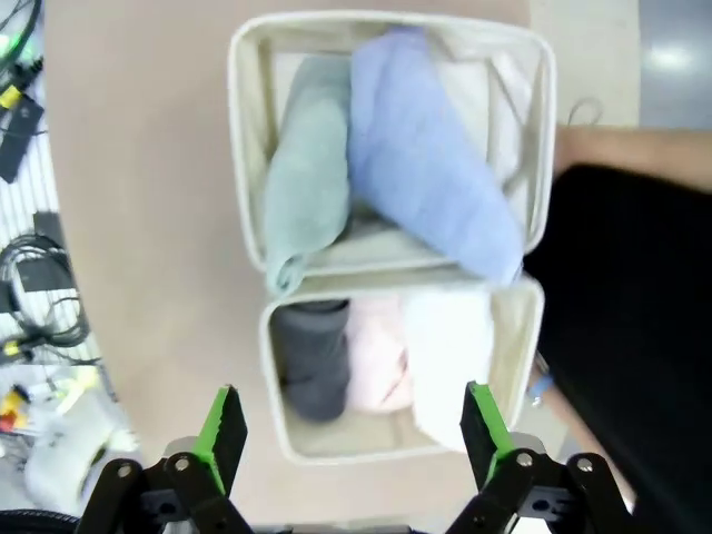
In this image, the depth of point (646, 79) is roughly 1262 millimeters.
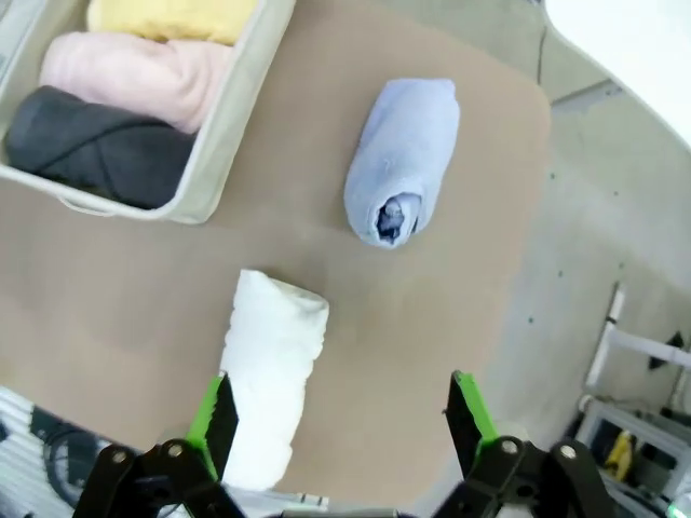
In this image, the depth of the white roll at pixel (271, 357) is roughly 341 millimeters.
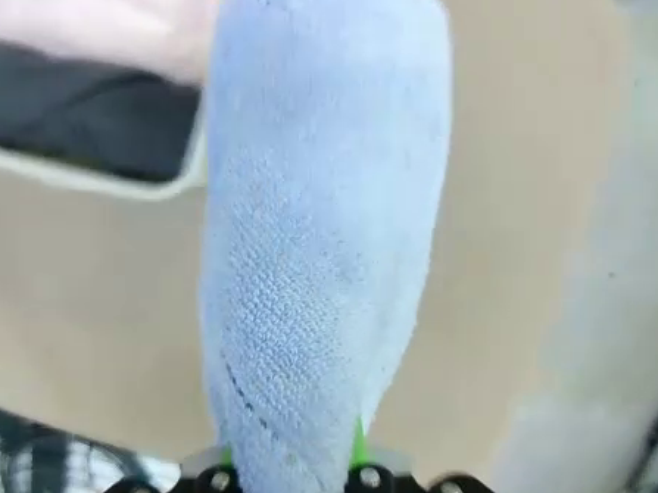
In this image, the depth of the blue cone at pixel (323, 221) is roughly 125 millimeters.
